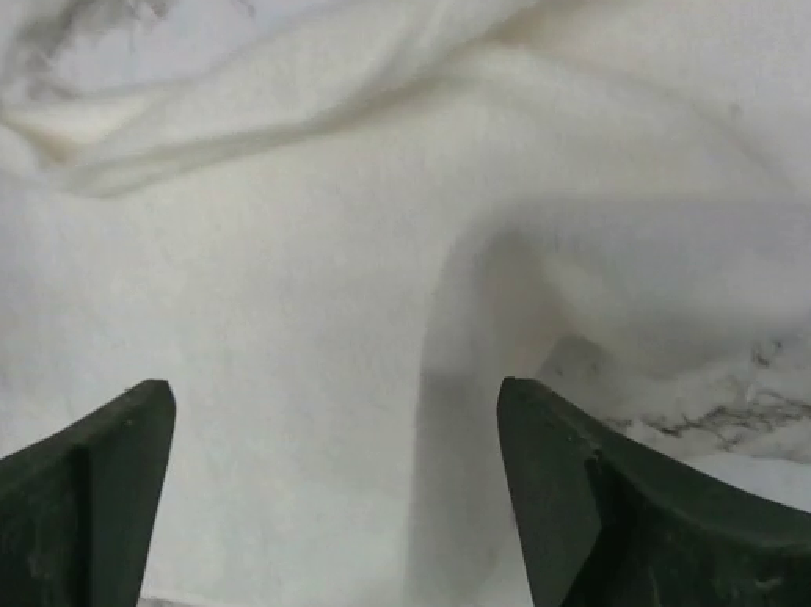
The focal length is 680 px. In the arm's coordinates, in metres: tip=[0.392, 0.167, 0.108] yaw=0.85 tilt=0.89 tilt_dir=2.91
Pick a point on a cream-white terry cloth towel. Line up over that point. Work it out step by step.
Cream-white terry cloth towel: pixel (615, 138)
Spot straight below the gripper: (483, 331)
Gap right in the picture: about 0.041 m
Gap up in the picture: about 0.061 m
Picture right, in the arm's axes = (cos(yaw), sin(yaw)) = (cos(0.85), sin(0.85)) = (0.660, 0.751)
Picture up, in the arm's axes = (-sin(yaw), cos(yaw)) = (-0.751, 0.660)
Move = gap right * picture right + gap up * picture up = 0.041 * (0.660, 0.751) + 0.061 * (-0.751, 0.660) = (-0.019, 0.071) m
Target = tip + move = (0.392, 0.167) + (-0.019, 0.071) = (0.373, 0.238) m
Distance to move = sqrt((-0.019)^2 + 0.071^2) = 0.073 m
Lined up before moving (within 0.02 m)? 0.073 >= 0.02, so no
